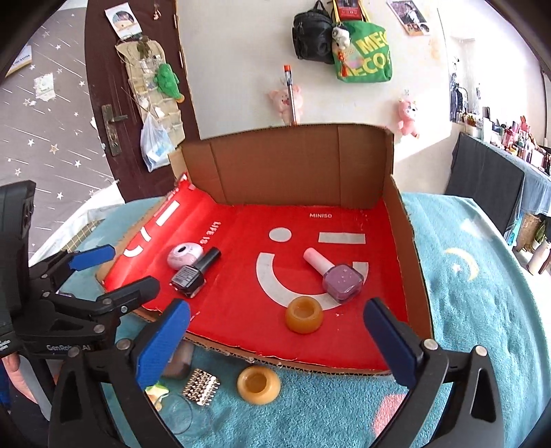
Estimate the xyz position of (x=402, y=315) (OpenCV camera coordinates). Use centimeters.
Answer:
(11.3, 6.8, 15.7)

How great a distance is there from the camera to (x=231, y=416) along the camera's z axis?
5.11 inches

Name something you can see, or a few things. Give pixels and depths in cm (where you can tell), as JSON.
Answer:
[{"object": "amber ring", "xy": [304, 314]}, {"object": "lilac nail polish bottle", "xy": [339, 279], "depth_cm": 20.5}, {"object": "studded clip", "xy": [201, 386], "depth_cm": 13.7}]

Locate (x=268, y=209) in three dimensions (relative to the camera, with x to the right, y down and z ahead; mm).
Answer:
(-13, -52, 364)

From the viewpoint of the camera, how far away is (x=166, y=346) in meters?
0.077

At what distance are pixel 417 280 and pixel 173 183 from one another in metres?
1.295

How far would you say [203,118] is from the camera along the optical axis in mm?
1267

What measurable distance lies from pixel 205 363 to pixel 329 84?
1.364 m

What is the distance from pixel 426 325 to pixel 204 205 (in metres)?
0.381

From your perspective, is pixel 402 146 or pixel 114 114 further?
pixel 402 146

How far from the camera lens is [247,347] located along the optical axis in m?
0.181

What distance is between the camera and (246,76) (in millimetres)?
1028

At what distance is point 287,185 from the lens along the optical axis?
0.340 metres

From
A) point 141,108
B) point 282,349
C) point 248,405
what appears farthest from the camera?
point 141,108

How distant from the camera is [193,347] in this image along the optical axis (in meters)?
0.184

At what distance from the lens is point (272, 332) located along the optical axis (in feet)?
0.629

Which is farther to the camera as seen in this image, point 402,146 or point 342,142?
point 402,146

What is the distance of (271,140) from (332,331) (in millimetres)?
270
